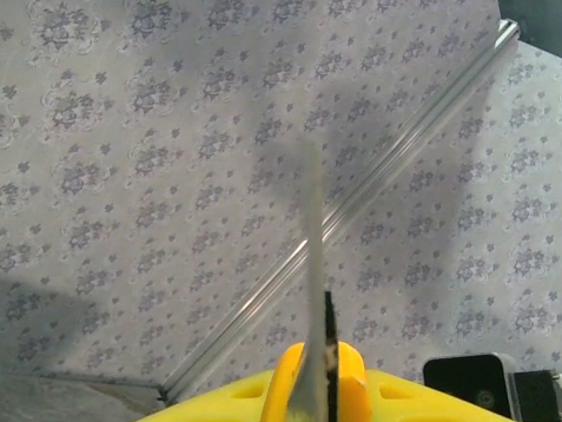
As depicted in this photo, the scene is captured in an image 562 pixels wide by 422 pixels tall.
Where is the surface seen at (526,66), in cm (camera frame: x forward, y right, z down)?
(80.0, 43.7, -25.8)

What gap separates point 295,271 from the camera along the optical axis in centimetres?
87.9

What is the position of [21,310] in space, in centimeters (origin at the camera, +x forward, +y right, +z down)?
(62.7, -34.3, 13.2)

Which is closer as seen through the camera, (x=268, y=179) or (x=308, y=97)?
(x=308, y=97)

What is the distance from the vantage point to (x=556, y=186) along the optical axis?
700mm

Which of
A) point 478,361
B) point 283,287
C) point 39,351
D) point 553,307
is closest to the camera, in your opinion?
point 478,361

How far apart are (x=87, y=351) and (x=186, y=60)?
1.581 ft

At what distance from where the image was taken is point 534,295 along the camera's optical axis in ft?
2.167

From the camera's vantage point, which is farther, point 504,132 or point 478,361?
point 504,132

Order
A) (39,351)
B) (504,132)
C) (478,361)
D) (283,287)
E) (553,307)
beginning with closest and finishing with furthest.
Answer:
(478,361)
(553,307)
(39,351)
(504,132)
(283,287)

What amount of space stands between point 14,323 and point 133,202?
22.8 centimetres

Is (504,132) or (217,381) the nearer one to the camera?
(504,132)

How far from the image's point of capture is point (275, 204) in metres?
0.787

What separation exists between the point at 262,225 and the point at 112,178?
282 mm

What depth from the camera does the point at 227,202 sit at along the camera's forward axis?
0.722 metres

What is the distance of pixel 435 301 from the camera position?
2.413 ft

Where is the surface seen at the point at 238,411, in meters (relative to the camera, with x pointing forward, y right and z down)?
(0.072, -0.007, 0.032)

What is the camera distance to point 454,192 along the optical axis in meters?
0.786

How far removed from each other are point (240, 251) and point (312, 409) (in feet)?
2.448

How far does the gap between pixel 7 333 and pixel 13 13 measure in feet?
1.357

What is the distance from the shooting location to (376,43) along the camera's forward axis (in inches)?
27.45

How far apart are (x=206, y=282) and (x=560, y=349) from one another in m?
0.557

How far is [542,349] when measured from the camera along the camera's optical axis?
0.629 m
